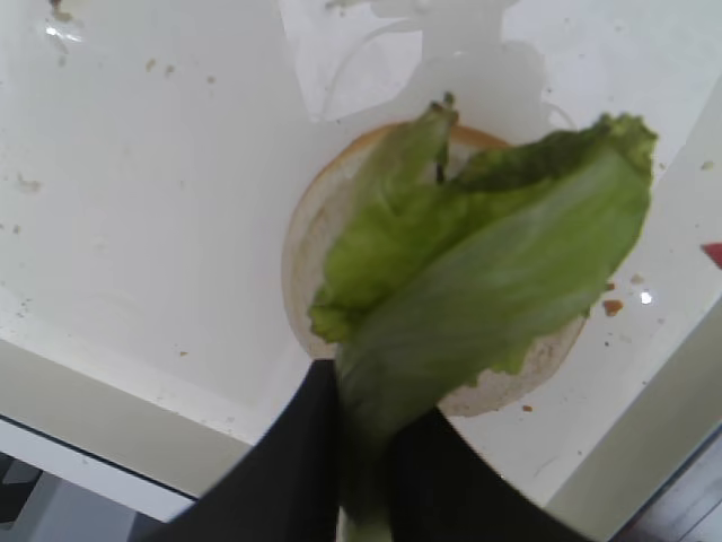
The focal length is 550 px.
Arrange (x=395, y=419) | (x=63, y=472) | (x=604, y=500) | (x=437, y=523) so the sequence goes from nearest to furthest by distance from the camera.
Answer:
(x=437, y=523)
(x=395, y=419)
(x=604, y=500)
(x=63, y=472)

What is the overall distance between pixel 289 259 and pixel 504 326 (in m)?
0.097

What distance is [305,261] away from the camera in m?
0.170

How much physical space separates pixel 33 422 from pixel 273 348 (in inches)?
3.73

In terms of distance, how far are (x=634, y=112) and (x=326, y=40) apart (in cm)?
8.6

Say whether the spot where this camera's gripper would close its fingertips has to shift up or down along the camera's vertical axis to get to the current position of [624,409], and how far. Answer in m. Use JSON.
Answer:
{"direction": "down", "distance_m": 0.020}

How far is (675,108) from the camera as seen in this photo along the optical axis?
0.485ft

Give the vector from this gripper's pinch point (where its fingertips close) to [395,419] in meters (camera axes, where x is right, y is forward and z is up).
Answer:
(0.005, -0.028, 0.005)

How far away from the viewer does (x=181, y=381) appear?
0.211 m

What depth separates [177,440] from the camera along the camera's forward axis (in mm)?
214

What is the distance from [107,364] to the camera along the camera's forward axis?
21.2 centimetres

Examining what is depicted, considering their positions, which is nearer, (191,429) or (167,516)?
(191,429)

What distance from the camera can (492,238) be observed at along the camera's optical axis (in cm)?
8.5

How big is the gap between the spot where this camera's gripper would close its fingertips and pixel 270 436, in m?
0.036

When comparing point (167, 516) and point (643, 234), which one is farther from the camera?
point (167, 516)

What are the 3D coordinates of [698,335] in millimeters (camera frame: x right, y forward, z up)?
(103, 172, -25)

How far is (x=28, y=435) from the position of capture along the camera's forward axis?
0.230 m

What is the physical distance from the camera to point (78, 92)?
0.556 feet

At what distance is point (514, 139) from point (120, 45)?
11.7 cm

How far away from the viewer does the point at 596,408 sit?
189 mm

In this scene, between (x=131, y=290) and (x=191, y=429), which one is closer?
(x=131, y=290)

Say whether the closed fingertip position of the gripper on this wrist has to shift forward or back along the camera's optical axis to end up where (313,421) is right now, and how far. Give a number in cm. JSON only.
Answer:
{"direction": "back", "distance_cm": 2.9}

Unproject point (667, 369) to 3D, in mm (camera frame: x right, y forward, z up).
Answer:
(97, 178, -37)

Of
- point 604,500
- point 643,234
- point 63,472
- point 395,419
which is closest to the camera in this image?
point 395,419

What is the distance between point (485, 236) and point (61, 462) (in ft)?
0.760

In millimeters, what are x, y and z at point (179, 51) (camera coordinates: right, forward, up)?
(-53, 160, 58)

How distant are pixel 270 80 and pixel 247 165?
27 millimetres
